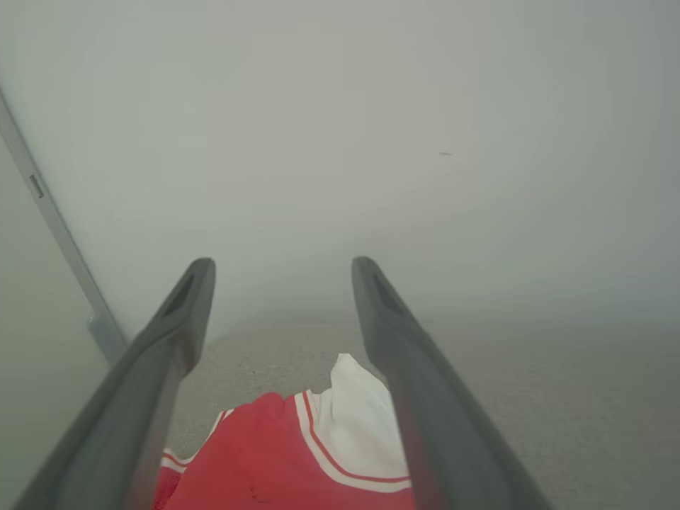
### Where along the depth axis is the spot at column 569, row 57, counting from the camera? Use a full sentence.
The depth of the spot at column 569, row 57 is 36.8 centimeters.

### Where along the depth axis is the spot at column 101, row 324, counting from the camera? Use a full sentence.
The depth of the spot at column 101, row 324 is 63.5 centimeters.

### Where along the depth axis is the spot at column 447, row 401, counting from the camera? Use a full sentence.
The depth of the spot at column 447, row 401 is 6.6 centimeters.

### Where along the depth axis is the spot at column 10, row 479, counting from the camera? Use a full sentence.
The depth of the spot at column 10, row 479 is 44.6 centimeters.

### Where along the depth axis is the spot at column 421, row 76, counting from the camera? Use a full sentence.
The depth of the spot at column 421, row 76 is 39.1 centimeters.

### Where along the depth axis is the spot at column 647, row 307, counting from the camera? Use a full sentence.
The depth of the spot at column 647, row 307 is 50.9 centimeters.

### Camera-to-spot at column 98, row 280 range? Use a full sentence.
The spot at column 98, row 280 has a depth from the camera of 63.2 centimeters.

